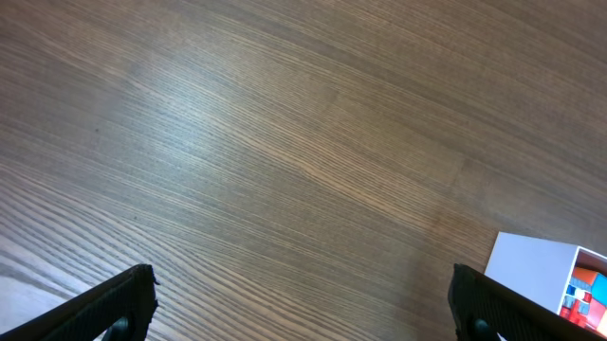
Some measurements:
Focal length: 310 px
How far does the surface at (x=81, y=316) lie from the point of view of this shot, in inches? 2.6 inches.
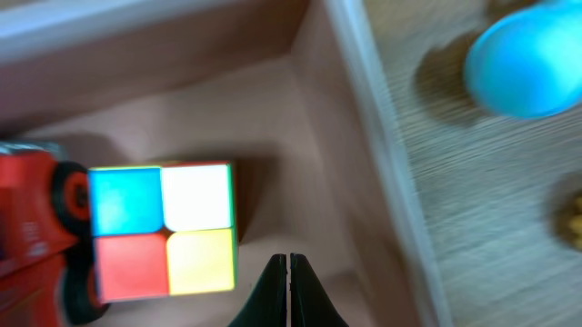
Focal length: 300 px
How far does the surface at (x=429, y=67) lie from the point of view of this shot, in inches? 6.7 inches.
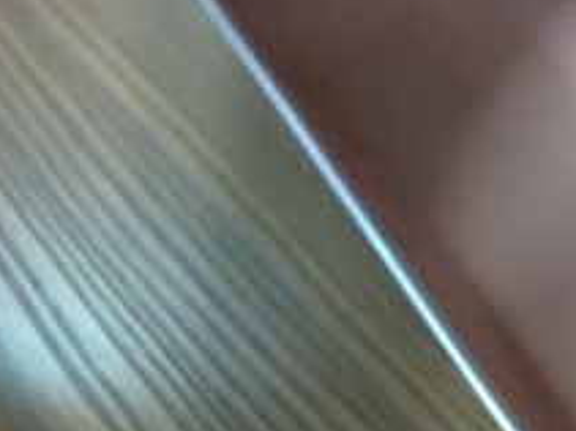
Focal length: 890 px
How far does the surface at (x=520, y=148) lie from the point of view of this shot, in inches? 11.6 inches.
